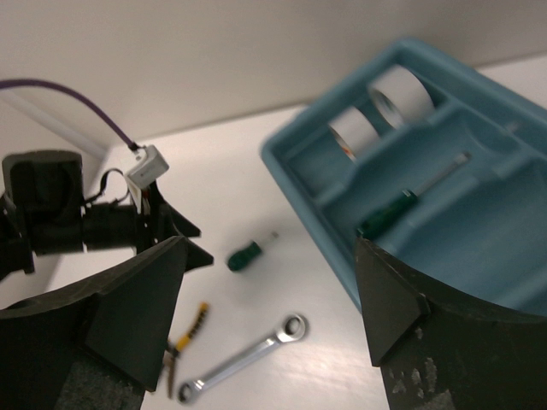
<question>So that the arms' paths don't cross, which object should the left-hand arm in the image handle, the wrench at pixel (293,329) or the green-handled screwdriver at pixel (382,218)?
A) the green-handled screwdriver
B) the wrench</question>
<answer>B</answer>
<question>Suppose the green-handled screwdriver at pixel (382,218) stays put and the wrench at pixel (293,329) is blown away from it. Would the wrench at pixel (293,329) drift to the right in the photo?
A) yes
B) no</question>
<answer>B</answer>
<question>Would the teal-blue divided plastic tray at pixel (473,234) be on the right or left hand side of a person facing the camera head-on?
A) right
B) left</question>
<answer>B</answer>
